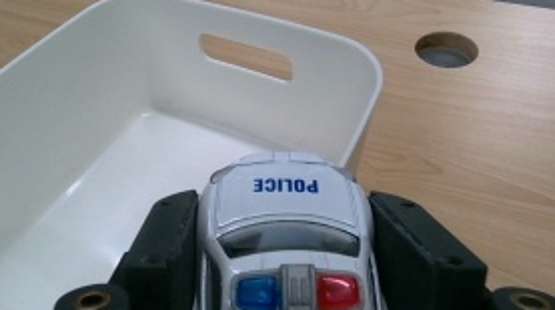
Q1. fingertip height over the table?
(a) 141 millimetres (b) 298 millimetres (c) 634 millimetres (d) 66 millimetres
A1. a

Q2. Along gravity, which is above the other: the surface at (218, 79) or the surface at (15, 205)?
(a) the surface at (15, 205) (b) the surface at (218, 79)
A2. b

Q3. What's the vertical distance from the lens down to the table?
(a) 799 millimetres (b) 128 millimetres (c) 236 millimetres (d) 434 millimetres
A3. c

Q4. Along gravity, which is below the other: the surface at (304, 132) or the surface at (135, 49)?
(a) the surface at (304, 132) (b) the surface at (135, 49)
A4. a

